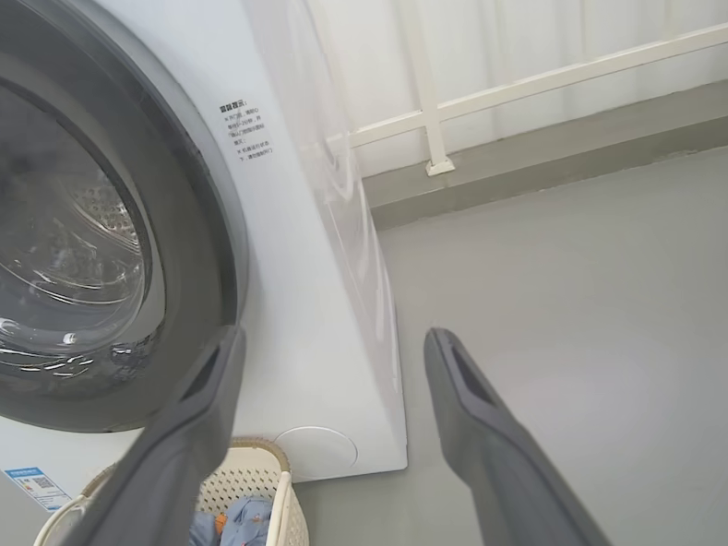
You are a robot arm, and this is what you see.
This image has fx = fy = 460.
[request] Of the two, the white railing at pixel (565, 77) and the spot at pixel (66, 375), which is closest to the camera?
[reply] spot at pixel (66, 375)
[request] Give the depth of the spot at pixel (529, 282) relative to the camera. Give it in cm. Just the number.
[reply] 91.3
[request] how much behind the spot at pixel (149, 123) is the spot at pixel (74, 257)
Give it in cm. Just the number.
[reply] 17.2
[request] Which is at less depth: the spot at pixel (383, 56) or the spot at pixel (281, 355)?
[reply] spot at pixel (281, 355)
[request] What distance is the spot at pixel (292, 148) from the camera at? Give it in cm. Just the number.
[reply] 38.0
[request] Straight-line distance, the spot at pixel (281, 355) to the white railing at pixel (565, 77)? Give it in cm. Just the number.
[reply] 111.8
